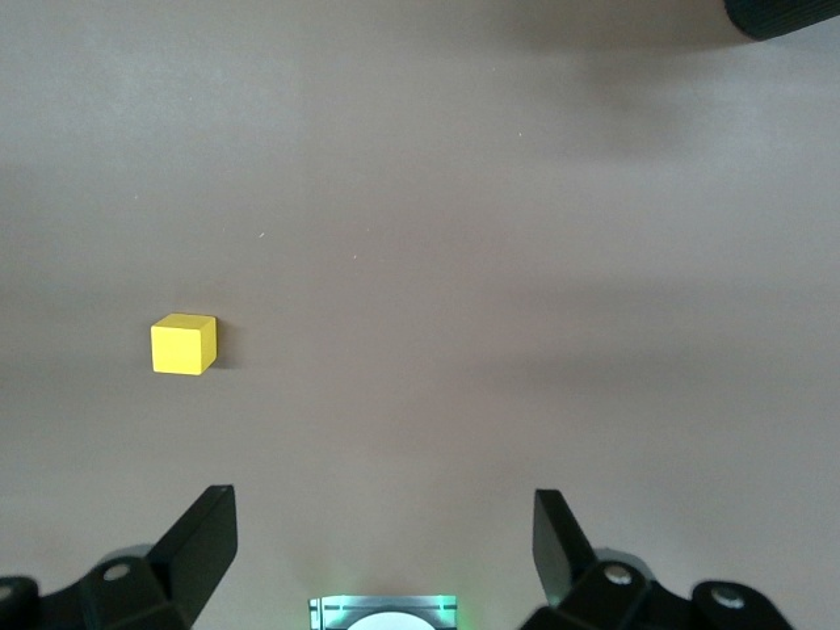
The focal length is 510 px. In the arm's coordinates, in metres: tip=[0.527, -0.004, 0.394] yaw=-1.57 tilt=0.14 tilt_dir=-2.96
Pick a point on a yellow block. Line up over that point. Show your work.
Yellow block: pixel (181, 337)
Where the gripper would land: (399, 279)
Error right in the picture ≈ -0.219 m
Error up in the picture ≈ -0.048 m
Picture right, in the arm's axes = (cos(yaw), sin(yaw)) = (cos(-1.57), sin(-1.57)) = (0.001, -1.000)
Picture up, in the arm's axes = (-sin(yaw), cos(yaw)) = (1.000, 0.001)
Move = error right × picture right + error up × picture up = -0.219 × (0.001, -1.000) + (-0.048) × (1.000, 0.001) = (-0.048, 0.219) m
Target = tip + move = (0.527, -0.004) + (-0.048, 0.219) = (0.479, 0.215) m
Length of the move = √((-0.048)² + 0.219²) = 0.224 m
Lined up before moving (within 0.02 m)? 0.224 ≥ 0.02, so no
